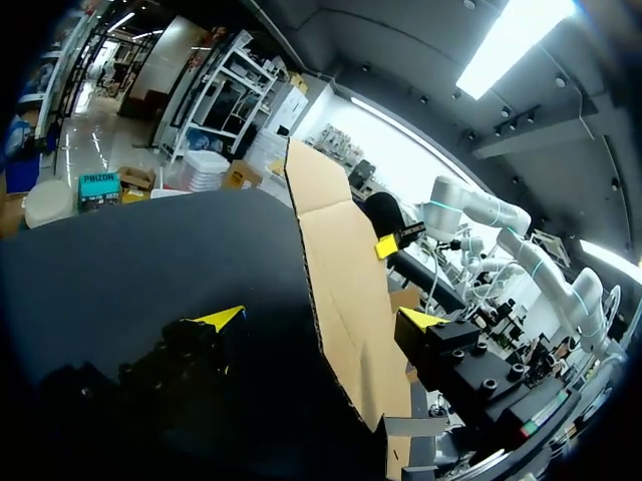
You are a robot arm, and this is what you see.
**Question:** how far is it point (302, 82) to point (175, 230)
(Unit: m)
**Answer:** 4.58 m

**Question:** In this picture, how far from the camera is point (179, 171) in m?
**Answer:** 1.50 m

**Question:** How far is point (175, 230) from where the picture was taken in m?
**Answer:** 0.31 m

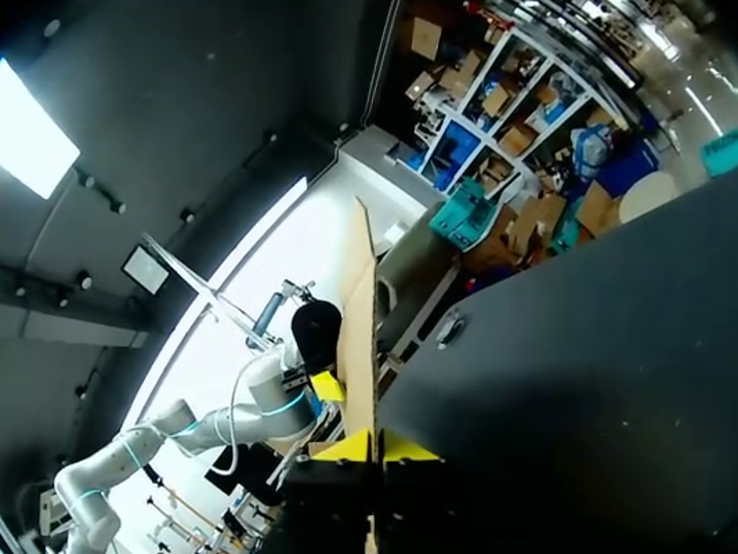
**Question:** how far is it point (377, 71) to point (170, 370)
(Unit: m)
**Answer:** 4.32 m

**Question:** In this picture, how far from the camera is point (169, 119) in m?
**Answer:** 1.83 m

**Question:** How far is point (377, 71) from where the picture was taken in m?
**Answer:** 2.84 m

